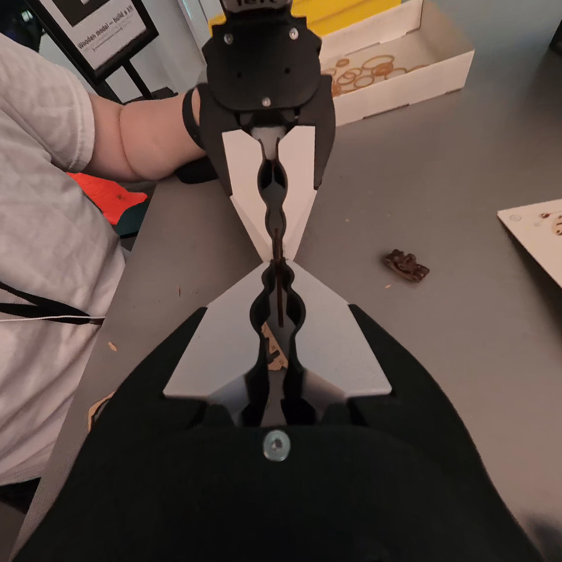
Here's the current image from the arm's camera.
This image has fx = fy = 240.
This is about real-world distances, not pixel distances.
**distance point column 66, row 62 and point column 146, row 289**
Just about 262.3 cm.

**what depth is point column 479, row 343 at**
Maybe 15.6 cm.

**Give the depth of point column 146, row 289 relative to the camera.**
Around 27.0 cm.

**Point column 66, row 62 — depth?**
I'd estimate 174.4 cm.

